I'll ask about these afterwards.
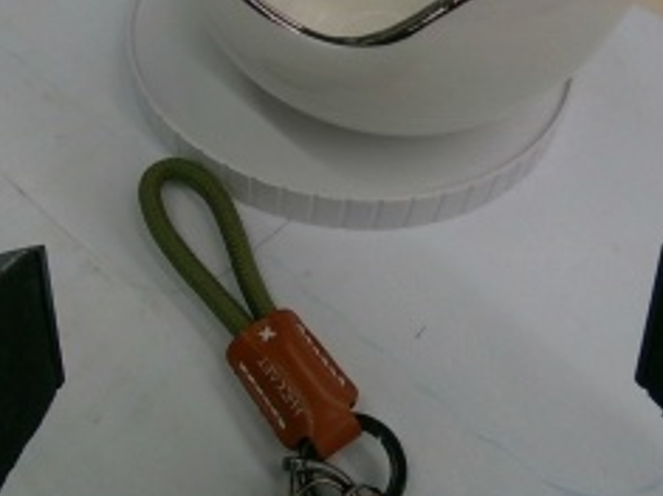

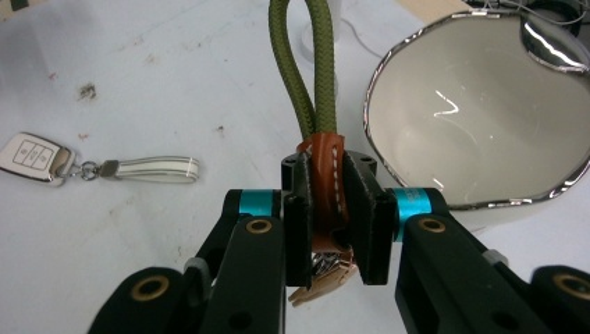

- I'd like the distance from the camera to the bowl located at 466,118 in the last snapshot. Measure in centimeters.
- About 23.9cm
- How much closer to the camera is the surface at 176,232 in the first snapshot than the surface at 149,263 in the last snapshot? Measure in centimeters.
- 5.3cm
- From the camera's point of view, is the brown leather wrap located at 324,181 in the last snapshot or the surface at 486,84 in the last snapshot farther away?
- The surface at 486,84 in the last snapshot
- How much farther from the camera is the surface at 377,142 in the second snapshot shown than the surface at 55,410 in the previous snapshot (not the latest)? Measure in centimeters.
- 4.1cm
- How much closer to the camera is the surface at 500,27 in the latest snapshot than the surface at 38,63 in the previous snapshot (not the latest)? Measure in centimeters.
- 4.0cm
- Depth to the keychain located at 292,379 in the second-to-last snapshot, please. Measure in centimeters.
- About 15.9cm
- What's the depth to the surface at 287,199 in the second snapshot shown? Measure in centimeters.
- About 7.8cm
